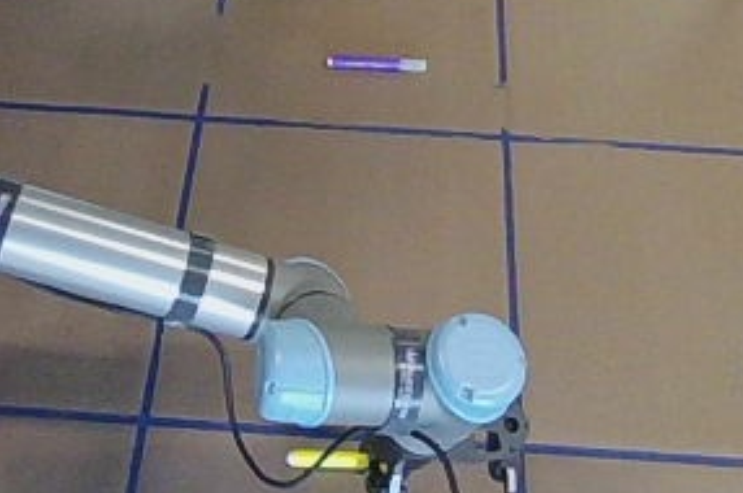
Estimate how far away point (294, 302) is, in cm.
78.2
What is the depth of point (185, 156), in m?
1.223
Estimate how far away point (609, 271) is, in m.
1.130
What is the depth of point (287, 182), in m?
1.198
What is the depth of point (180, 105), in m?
1.271
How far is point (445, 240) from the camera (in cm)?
115.2
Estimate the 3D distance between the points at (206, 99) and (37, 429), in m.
0.469
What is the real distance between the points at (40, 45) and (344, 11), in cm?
42.7
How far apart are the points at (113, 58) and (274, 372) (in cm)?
73.9
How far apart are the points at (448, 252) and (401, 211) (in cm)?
7.8
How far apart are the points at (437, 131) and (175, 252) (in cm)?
54.6
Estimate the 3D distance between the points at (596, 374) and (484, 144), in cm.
32.6
